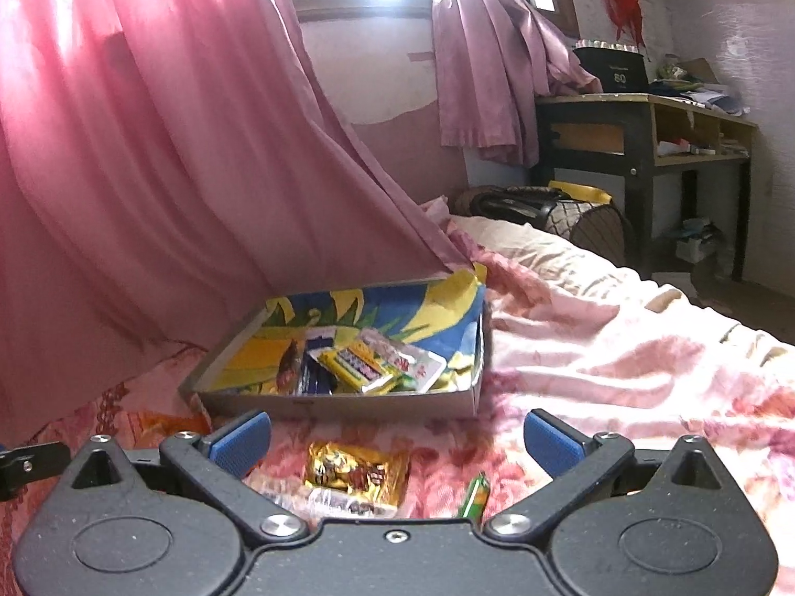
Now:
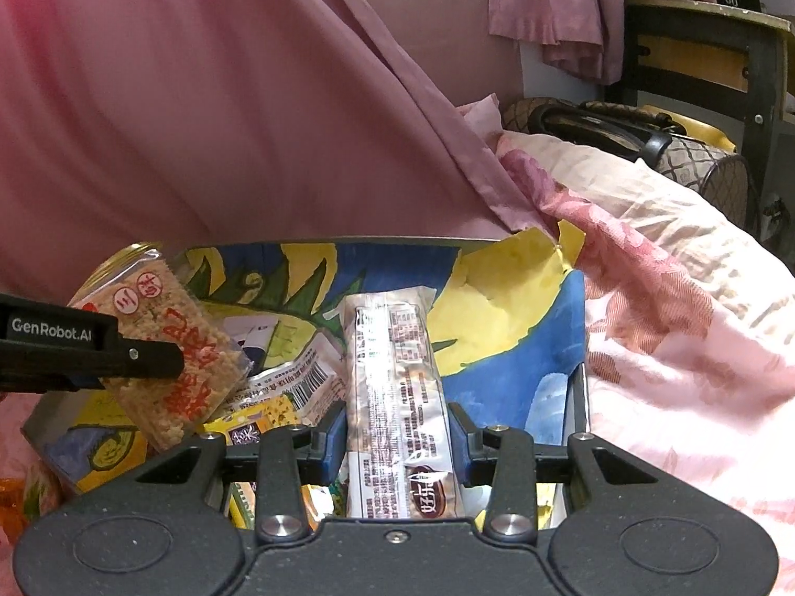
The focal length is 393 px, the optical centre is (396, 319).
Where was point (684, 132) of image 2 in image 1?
[568, 197]
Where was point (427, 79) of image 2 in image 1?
[403, 193]
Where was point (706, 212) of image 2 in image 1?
[559, 245]
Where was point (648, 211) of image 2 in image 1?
[526, 251]
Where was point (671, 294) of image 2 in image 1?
[529, 286]
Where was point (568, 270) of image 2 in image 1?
[479, 284]
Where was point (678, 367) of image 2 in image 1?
[541, 320]
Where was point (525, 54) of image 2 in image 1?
[467, 155]
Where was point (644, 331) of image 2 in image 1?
[523, 308]
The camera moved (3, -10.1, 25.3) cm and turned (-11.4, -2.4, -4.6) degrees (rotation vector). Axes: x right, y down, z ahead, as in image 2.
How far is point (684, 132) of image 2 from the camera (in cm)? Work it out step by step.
In image 1: (568, 197)
Lens distortion: too large to triangulate
Estimated depth ≈ 32.3 cm
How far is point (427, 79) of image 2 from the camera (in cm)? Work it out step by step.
In image 1: (403, 193)
Lens distortion: too large to triangulate
Estimated depth ≈ 30.9 cm
